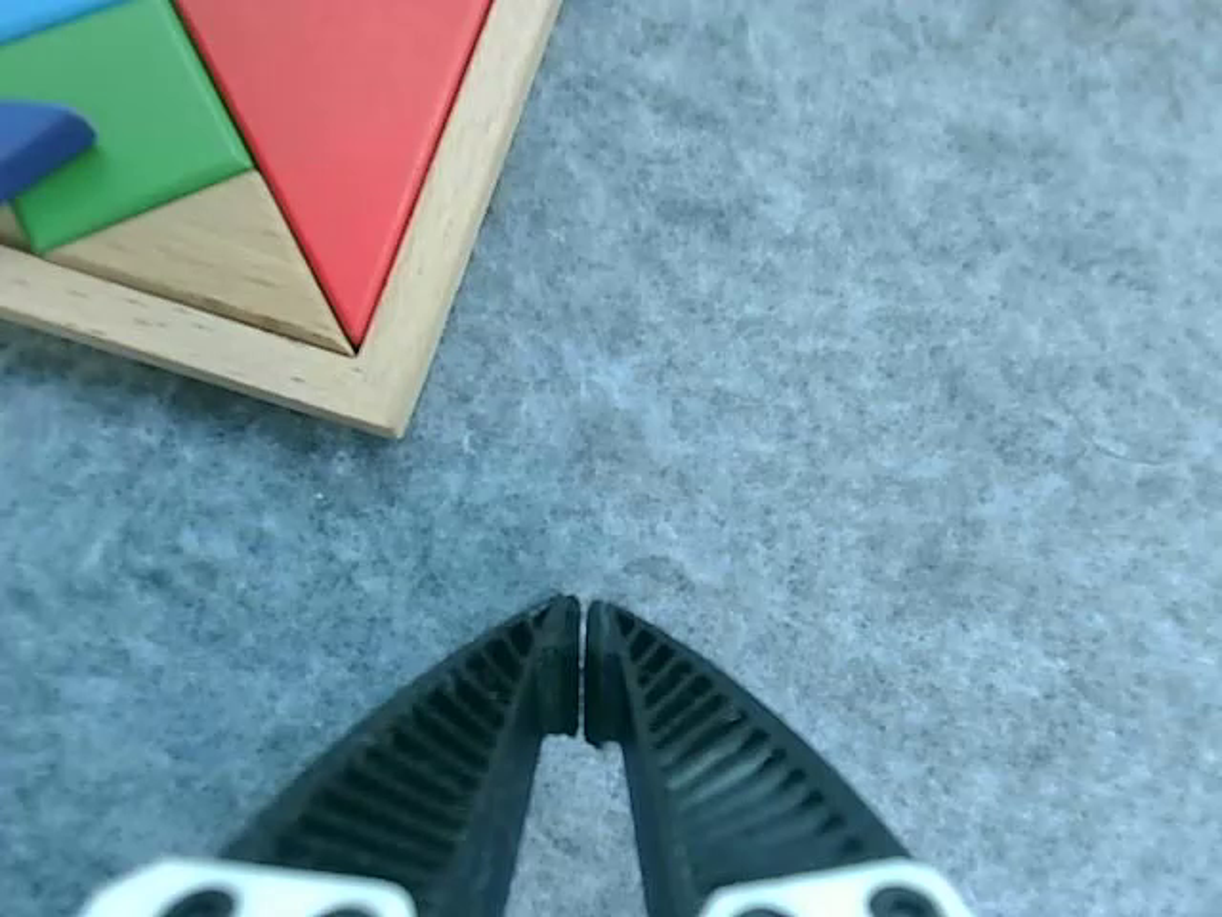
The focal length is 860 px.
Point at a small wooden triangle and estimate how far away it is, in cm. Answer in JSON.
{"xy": [214, 249], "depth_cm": 13.4}
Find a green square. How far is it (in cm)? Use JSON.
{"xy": [121, 65], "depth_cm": 13.6}
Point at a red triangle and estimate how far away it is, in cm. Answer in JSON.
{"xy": [337, 86], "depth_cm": 14.1}
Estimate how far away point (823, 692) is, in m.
0.144
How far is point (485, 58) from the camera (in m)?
0.146
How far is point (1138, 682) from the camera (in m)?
0.152
